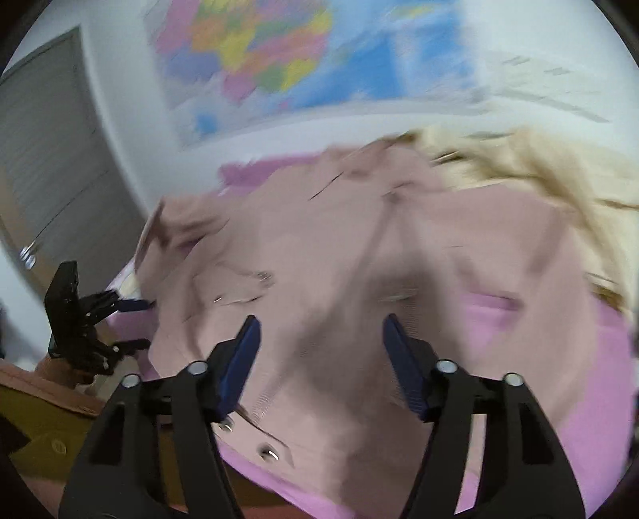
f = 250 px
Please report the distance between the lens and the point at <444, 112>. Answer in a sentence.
It's about 35.2 centimeters away.
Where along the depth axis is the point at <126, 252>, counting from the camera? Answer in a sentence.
Its depth is about 120.2 centimeters.
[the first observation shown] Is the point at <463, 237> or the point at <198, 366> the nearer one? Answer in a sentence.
The point at <198, 366> is closer to the camera.
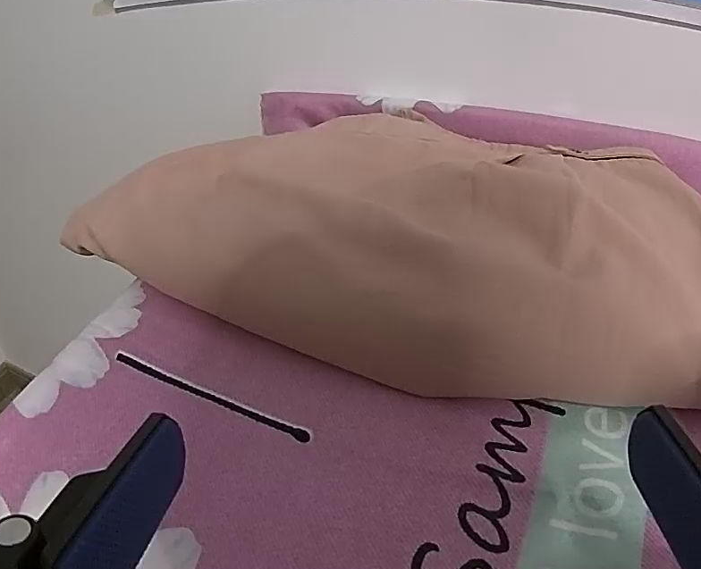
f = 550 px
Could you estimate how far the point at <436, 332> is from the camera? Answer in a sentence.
The camera is 22.7 centimeters from the point at <436, 332>.
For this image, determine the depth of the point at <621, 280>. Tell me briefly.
22.0 centimeters from the camera.
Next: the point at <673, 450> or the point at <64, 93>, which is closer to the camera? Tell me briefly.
The point at <673, 450>, it seems.
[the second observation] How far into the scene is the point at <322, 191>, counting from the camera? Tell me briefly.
Roughly 29.2 centimeters from the viewpoint.
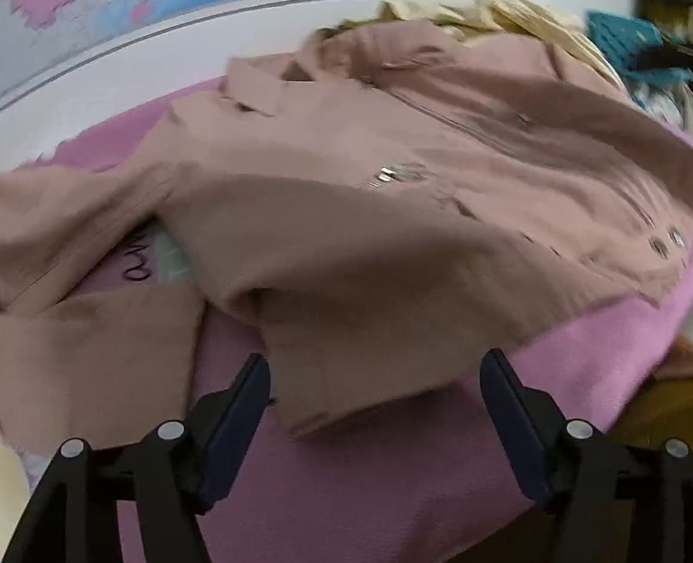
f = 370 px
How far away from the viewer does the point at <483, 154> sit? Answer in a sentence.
It's 27.0 centimeters away.
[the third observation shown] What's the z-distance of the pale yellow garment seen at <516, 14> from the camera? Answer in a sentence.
It's about 39.2 centimeters away.
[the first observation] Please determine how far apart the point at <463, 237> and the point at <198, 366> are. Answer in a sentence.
It's about 29.0 centimeters.
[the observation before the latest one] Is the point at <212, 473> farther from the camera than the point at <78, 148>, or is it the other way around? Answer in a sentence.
The point at <78, 148> is the more distant one.
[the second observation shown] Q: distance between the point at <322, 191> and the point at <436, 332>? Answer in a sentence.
The distance is about 10.8 centimeters.
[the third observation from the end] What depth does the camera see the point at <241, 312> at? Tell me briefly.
27.7 centimeters or so.
